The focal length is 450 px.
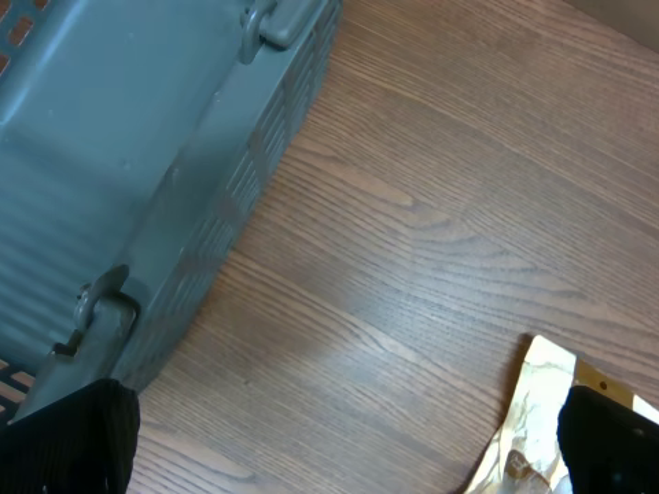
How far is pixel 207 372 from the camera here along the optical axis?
1.305 feet

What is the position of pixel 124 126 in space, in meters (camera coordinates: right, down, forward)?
(-0.185, -0.109, 0.408)

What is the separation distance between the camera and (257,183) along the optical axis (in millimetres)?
342

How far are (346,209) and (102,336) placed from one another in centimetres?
25.2

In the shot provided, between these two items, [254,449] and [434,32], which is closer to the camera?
[254,449]

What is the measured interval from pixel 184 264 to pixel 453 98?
312 millimetres

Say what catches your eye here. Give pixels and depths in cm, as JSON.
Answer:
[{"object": "grey perforated plastic basket", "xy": [67, 151], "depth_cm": 40.4}]

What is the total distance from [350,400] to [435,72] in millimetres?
320

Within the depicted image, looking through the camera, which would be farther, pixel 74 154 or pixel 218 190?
pixel 74 154

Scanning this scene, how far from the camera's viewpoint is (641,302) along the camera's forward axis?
412mm

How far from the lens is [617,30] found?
43.8cm

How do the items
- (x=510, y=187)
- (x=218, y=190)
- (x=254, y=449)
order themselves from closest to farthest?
(x=218, y=190) → (x=254, y=449) → (x=510, y=187)

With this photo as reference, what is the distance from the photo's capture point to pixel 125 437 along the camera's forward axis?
97mm

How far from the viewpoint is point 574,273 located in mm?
413

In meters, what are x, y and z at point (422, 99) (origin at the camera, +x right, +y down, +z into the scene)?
(0.089, -0.142, 0.426)

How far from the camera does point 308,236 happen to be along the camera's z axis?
16.17 inches

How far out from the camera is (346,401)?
398 millimetres

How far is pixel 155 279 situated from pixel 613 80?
0.46 meters
